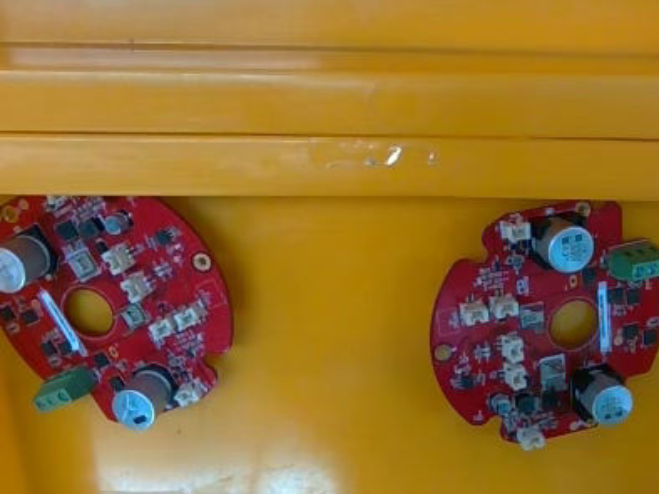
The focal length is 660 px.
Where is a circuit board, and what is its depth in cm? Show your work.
Pixel: (475, 330)
Endpoints: (441, 382), (619, 279)
Size in pixels = sqrt((619 - 441)^2 + (382 - 279)^2) = 206 px
Real size: about 7.4 cm
Distance from the camera = focal length * real size / size in pixels = 660 * 7.4 / 206 = 23.7 cm
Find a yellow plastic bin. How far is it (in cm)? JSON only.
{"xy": [342, 41], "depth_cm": 21.3}
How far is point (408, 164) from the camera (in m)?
0.16
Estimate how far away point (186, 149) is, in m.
0.16
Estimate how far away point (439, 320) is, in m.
0.23
